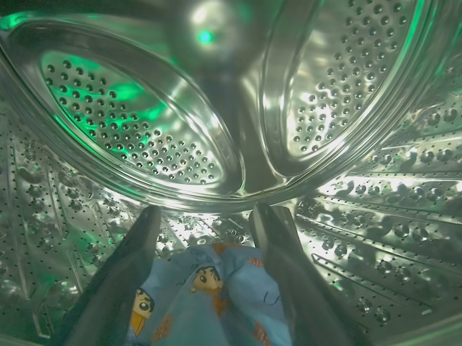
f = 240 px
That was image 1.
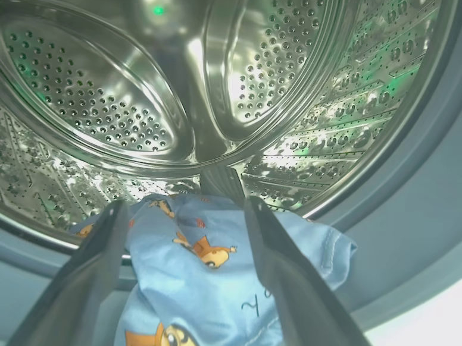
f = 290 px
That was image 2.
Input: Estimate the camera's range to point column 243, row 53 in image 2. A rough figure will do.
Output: It's roughly 17 inches from the lens.
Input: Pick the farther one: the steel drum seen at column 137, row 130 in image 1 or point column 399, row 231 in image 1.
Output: The steel drum seen at column 137, row 130 in image 1 is further.
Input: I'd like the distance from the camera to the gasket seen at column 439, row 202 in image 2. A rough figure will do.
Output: Its depth is about 7 inches.
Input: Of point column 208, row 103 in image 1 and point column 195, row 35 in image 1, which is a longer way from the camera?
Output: Looks like point column 208, row 103 in image 1.
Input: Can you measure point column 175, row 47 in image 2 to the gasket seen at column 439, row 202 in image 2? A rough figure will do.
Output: That's roughly 14 inches.
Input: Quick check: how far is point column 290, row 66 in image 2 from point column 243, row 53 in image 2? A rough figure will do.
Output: Just about 3 inches.
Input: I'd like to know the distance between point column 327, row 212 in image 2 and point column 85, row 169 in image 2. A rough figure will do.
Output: Straight line: 15 inches.
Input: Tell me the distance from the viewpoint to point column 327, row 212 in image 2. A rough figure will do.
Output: Around 9 inches.
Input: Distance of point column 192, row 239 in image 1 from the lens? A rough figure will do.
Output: About 14 inches from the camera.
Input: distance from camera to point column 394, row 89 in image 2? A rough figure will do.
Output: Around 14 inches.
